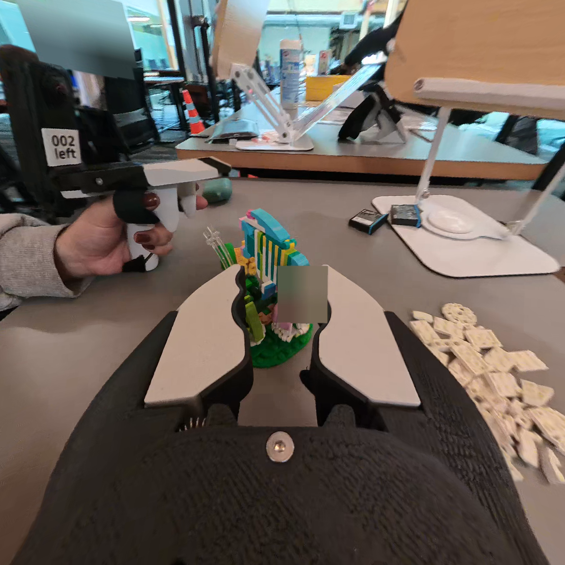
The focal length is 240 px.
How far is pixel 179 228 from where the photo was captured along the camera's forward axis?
35.4 cm

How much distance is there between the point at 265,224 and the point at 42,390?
207 millimetres

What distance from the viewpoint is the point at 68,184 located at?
0.628 feet

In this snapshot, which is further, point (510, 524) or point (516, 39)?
point (516, 39)

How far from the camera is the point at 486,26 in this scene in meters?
0.253

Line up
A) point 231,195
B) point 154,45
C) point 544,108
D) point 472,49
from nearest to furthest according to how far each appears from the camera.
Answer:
point 544,108 < point 472,49 < point 231,195 < point 154,45

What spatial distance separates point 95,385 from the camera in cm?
18.0

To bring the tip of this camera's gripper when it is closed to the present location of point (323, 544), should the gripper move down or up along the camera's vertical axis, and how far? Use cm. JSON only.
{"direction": "down", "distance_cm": 5.0}

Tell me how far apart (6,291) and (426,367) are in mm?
356

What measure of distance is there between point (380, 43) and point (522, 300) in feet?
5.154

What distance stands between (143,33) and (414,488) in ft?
23.424

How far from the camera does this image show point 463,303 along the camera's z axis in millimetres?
246

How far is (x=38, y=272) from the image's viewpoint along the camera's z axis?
22.7cm

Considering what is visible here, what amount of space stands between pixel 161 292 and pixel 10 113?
0.181m

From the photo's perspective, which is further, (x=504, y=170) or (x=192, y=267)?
(x=504, y=170)

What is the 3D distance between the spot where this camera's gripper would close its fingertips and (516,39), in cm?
34.6

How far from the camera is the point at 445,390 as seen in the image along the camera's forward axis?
65mm

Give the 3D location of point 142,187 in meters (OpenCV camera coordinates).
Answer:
(-0.117, -0.079, 0.198)

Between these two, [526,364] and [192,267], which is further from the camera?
[192,267]

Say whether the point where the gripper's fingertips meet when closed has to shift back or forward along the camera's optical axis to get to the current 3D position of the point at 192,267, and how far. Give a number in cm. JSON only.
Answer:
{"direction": "forward", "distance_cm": 14.3}

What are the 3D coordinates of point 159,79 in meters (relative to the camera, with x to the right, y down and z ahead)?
(-1.710, -2.835, 3.307)

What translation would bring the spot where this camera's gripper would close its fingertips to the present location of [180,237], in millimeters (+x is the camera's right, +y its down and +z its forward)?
(-143, -55, 191)

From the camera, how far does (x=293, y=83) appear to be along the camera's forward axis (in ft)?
3.161

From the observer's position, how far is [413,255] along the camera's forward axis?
308mm

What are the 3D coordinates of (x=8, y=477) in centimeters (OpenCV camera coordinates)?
(-16.1, 11.5, 13.9)

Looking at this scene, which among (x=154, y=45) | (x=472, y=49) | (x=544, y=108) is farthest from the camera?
(x=154, y=45)

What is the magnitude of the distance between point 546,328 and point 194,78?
108.6 cm
